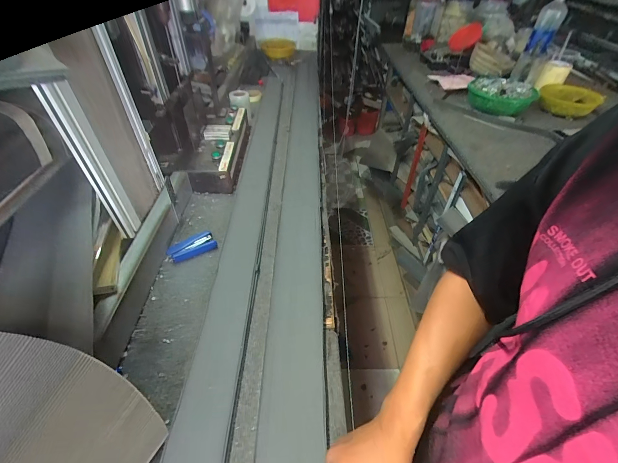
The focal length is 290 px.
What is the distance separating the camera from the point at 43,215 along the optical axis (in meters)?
0.455

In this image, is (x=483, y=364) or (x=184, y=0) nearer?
(x=483, y=364)

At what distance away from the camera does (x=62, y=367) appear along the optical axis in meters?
0.337

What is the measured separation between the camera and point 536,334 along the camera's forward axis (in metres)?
0.217

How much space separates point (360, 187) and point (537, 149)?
4.912 feet

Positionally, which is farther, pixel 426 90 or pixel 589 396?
pixel 426 90

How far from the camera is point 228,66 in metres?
1.734

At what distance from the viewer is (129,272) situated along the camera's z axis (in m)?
0.593

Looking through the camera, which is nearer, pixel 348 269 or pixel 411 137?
pixel 411 137

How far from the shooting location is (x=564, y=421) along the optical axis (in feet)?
0.620

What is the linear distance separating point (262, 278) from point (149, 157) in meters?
0.410

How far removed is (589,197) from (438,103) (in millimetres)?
1080

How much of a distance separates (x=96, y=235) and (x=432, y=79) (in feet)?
4.310

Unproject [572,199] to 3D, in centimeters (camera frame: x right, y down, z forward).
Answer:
(20.1, -2.4, 22.1)

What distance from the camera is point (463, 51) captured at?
124.6 cm

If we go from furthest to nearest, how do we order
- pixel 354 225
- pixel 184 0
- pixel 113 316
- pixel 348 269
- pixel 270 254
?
pixel 354 225
pixel 348 269
pixel 184 0
pixel 270 254
pixel 113 316

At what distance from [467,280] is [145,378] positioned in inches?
21.59

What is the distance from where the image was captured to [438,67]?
1335mm

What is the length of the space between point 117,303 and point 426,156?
1258mm

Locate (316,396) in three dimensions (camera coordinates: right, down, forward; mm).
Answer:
(13, 285, 499)

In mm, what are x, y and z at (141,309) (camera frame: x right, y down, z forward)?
(-339, 158, 586)

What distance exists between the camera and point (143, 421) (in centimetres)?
39.3

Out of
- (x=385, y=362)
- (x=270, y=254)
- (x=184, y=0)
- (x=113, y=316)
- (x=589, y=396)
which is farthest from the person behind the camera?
(x=385, y=362)
